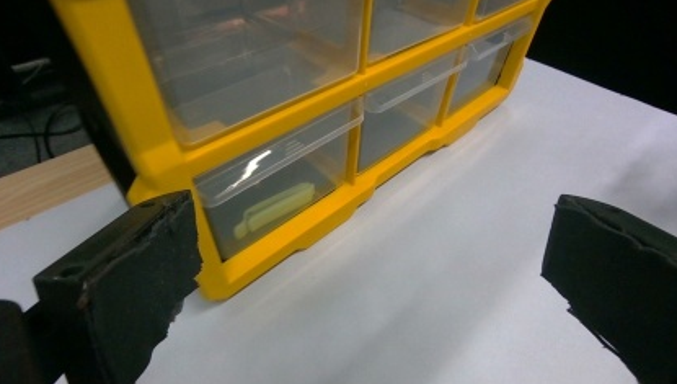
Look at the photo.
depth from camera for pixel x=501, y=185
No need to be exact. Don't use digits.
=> three hundred twenty-eight millimetres
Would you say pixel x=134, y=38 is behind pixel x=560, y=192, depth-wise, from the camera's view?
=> no
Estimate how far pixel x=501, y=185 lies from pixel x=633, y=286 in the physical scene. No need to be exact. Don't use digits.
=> two hundred seventy-eight millimetres
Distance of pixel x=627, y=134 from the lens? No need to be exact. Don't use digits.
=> three hundred ninety-one millimetres
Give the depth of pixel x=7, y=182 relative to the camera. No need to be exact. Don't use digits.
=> three hundred twenty-eight millimetres
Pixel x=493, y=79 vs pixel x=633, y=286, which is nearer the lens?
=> pixel x=633, y=286
